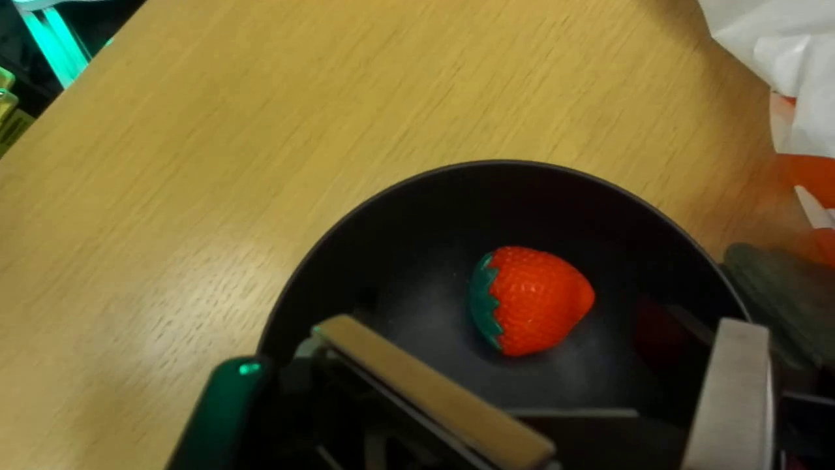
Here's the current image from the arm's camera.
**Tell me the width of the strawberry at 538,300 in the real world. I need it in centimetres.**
4.7

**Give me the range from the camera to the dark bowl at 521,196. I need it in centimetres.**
18.5

